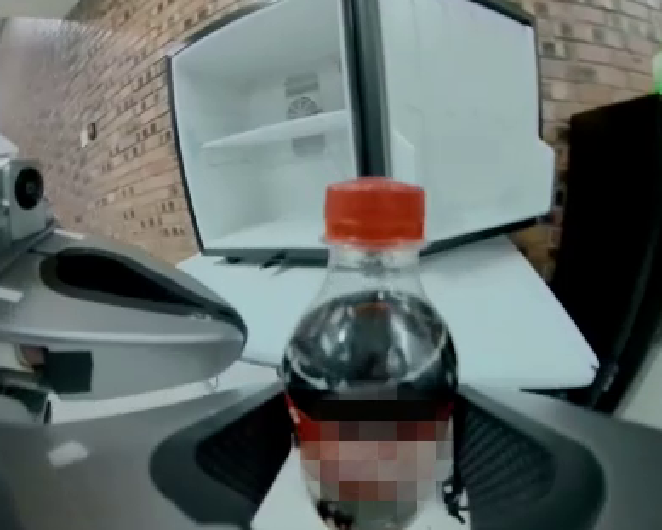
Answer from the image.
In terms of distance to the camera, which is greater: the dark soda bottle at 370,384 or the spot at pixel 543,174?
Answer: The spot at pixel 543,174
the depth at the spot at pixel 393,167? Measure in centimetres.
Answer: 31.6 centimetres
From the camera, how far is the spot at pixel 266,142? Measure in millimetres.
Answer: 602 millimetres
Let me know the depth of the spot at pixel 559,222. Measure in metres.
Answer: 0.578 metres
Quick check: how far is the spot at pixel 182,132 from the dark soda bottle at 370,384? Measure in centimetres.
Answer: 60.2 centimetres
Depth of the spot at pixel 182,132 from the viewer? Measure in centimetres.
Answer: 47.2 centimetres
